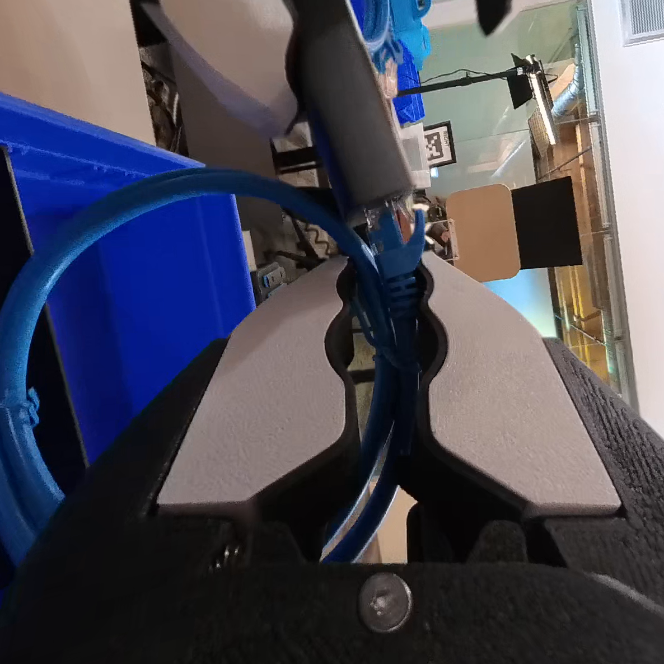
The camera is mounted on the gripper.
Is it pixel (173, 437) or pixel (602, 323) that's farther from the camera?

pixel (602, 323)

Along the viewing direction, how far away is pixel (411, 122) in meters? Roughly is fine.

2.0

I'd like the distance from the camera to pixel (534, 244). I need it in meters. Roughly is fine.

1.4

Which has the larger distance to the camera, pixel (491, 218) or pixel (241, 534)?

pixel (491, 218)

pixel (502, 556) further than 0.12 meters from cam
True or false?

false

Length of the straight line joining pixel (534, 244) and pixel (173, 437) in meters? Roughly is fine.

1.6

